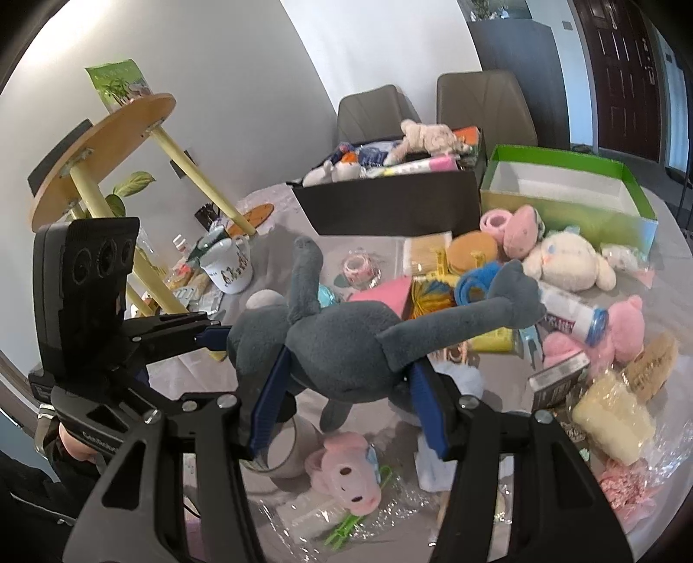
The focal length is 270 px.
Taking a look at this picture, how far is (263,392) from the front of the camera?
0.08 metres

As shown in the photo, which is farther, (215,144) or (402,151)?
(215,144)

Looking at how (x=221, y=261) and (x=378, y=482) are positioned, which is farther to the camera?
(x=221, y=261)

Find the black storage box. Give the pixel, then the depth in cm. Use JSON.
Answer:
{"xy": [390, 208], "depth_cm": 39.1}

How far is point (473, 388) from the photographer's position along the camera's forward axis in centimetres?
18.3

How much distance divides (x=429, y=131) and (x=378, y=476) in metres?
0.44

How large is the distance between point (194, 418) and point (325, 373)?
0.06m

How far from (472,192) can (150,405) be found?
37.4cm

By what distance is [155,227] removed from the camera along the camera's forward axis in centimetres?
74.4

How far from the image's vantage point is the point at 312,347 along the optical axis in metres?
0.11

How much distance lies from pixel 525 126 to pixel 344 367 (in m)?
1.22

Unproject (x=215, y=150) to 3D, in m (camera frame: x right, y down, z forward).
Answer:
(-0.537, -0.530, 0.878)

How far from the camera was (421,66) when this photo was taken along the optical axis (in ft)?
3.06

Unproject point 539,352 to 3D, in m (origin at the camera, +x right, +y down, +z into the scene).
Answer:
(0.190, 0.071, 0.209)

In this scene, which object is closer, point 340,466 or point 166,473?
point 166,473

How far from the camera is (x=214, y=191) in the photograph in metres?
0.56

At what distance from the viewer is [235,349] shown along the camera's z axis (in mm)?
141

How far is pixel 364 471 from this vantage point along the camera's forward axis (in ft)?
0.55
